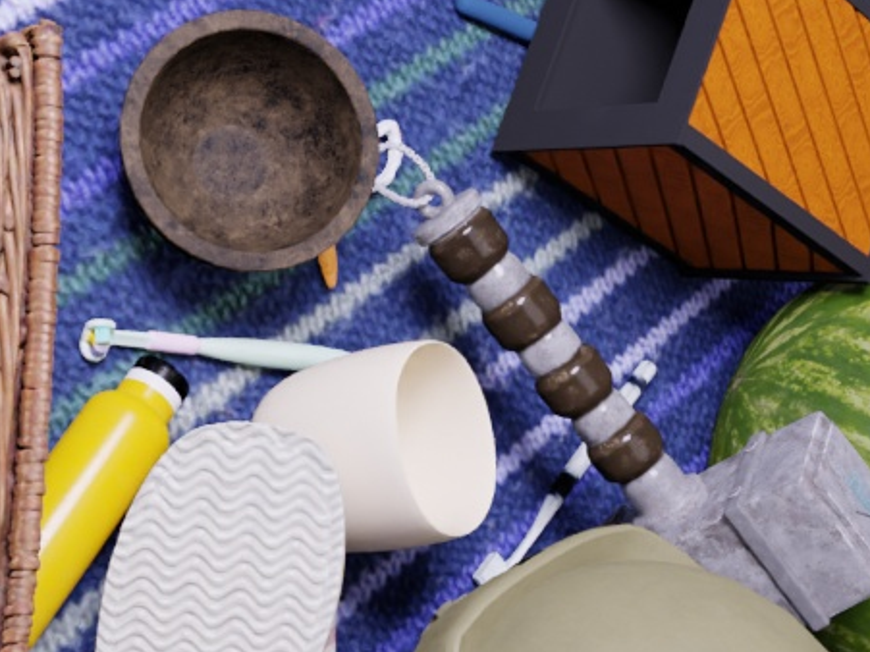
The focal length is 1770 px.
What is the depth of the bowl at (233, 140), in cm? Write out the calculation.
Edge pixels: (248, 10), (248, 271)
True span across the view ≈ 12.3 cm
Apparent span = 271 - 10 = 261 px
Distance = focal length · true span / apparent span = 1770 · 12.3 / 261 = 83.4 cm
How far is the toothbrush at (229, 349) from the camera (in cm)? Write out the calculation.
Edge pixels: (78, 340), (348, 354)
True span across the view ≈ 13.1 cm
Apparent span = √((348 - 78)² + (354 - 340)²) = 270 px
Distance = focal length · true span / apparent span = 1770 · 13.1 / 270 = 85.9 cm
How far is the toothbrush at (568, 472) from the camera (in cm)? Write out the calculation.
Edge pixels: (655, 362), (478, 585)
True span across the view ≈ 16.1 cm
Apparent span = √((655 - 478)² + (585 - 362)²) = 285 px
Distance = focal length · true span / apparent span = 1770 · 16.1 / 285 = 100.0 cm
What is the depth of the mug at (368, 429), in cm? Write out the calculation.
Edge pixels: (251, 420), (492, 420)
True span across the view ≈ 11.7 cm
Apparent span = 492 - 251 = 241 px
Distance = focal length · true span / apparent span = 1770 · 11.7 / 241 = 85.9 cm
